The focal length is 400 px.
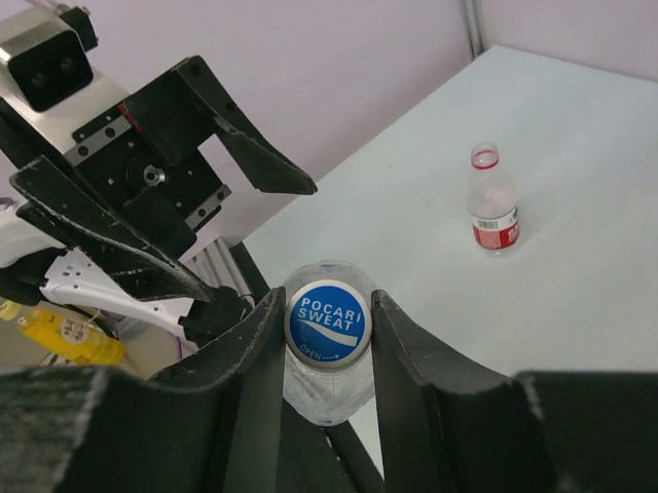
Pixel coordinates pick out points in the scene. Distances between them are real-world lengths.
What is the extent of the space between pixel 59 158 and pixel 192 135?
0.082 m

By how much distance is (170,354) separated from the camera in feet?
2.436

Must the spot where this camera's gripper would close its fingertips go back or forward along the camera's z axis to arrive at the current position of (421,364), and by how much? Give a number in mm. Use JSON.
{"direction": "back", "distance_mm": 68}

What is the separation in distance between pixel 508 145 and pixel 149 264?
2.091 ft

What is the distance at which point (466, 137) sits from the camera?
740 millimetres

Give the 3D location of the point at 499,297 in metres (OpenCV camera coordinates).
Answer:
(0.221, 0.065, 0.535)

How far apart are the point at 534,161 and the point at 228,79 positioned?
0.540 metres

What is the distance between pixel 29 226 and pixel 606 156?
2.443ft

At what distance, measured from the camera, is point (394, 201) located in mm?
722

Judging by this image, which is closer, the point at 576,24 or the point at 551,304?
the point at 551,304

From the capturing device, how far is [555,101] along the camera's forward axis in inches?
27.38

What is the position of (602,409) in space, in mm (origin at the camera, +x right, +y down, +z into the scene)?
(22, 13, 33)

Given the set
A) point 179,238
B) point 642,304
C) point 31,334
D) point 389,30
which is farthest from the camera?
point 389,30

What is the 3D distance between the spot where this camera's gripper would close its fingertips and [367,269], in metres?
0.512

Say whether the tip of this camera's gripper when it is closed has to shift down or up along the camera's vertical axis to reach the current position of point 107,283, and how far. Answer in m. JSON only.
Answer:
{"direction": "down", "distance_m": 0.030}

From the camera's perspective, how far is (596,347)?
0.450 metres

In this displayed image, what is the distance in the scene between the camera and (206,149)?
767 millimetres

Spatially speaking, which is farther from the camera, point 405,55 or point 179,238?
point 405,55

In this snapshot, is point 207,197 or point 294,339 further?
point 207,197

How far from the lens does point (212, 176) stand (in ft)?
0.991

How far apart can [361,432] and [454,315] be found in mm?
527

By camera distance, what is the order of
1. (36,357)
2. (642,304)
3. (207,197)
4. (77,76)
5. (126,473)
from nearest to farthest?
(126,473) → (77,76) → (207,197) → (642,304) → (36,357)

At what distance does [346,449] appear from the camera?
0.200ft

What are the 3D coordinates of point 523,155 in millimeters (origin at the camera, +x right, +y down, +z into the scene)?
(313, -154, 658)

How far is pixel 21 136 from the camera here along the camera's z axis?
274 mm

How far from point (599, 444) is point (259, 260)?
2.544 feet

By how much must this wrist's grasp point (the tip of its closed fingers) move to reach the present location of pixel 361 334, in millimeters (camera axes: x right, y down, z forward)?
(8, 4, -52)
